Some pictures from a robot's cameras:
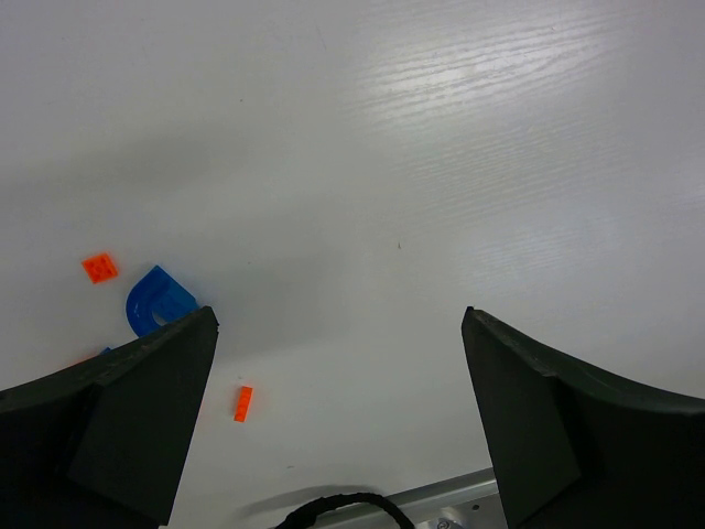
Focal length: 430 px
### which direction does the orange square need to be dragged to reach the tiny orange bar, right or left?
right

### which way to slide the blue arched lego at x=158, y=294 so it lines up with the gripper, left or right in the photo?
right

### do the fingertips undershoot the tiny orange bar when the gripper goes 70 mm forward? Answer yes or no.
no

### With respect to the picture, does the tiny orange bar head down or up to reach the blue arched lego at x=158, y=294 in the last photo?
up

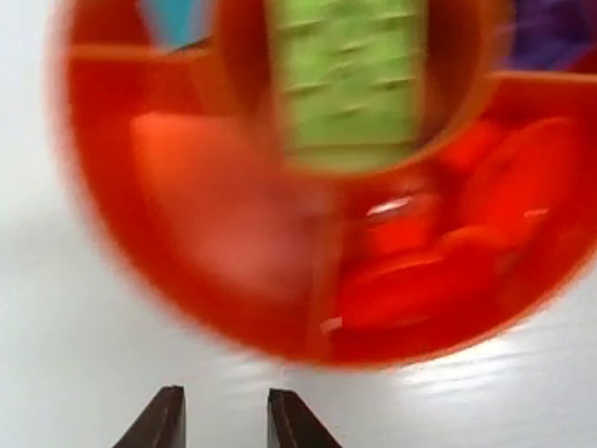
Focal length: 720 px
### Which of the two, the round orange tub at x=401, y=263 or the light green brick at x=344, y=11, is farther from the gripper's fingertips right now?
the light green brick

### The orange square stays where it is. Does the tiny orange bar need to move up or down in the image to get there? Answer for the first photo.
up

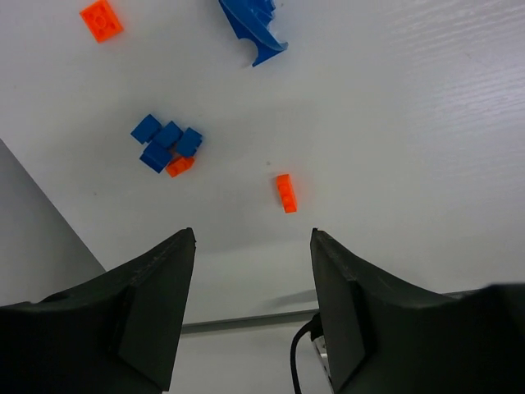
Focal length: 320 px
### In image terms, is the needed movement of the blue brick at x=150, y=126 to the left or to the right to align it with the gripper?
right

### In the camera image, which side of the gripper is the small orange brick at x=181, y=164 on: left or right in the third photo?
left

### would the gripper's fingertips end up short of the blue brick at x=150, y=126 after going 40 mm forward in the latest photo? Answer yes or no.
yes

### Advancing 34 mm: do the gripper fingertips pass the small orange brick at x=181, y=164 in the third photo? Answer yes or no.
no

